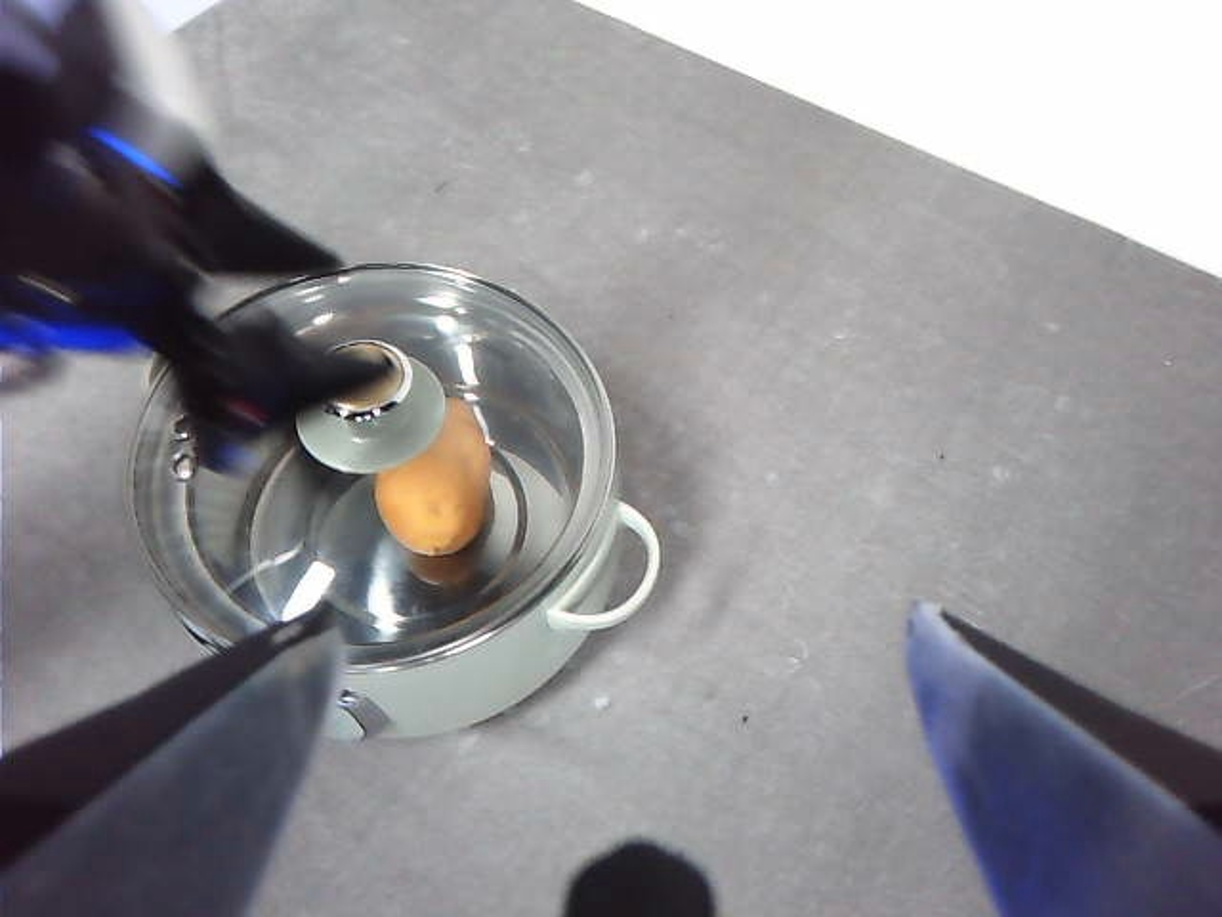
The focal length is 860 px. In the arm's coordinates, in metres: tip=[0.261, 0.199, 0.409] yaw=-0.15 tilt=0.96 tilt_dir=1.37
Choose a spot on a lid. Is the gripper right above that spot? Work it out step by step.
Lid: pixel (260, 545)
Spot straight below the gripper: (566, 912)
Offset right in the picture ≈ -0.190 m
Offset up in the picture ≈ 0.185 m
Picture right, in the arm's axes = (cos(yaw), sin(yaw)) = (cos(-0.15), sin(-0.15)) = (0.989, -0.149)
Picture up, in the arm's axes = (-sin(yaw), cos(yaw)) = (0.149, 0.989)
Move = offset right × picture right + offset up × picture up = -0.190 × (0.989, -0.149) + 0.185 × (0.149, 0.989) = (-0.160, 0.211) m
New position = tip + move = (0.261, 0.199) + (-0.160, 0.211) = (0.101, 0.410) m
Distance to move = √((-0.160)² + 0.211²) = 0.265 m
Lined up (within 0.02 m)? 0.265 ≥ 0.02, so no
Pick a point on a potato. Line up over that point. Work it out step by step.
Potato: pixel (430, 497)
Spot straight below the gripper: (566, 912)
Offset right in the picture ≈ -0.086 m
Offset up in the picture ≈ 0.189 m
Picture right, in the arm's axes = (cos(yaw), sin(yaw)) = (cos(-0.15), sin(-0.15)) = (0.989, -0.149)
Picture up, in the arm's axes = (-sin(yaw), cos(yaw)) = (0.149, 0.989)
Move = offset right × picture right + offset up × picture up = -0.086 × (0.989, -0.149) + 0.189 × (0.149, 0.989) = (-0.057, 0.200) m
New position = tip + move = (0.261, 0.199) + (-0.057, 0.200) = (0.204, 0.399) m
Distance to move = √((-0.057)² + 0.200²) = 0.208 m
Lined up before moving (within 0.02 m)? 0.208 ≥ 0.02, so no
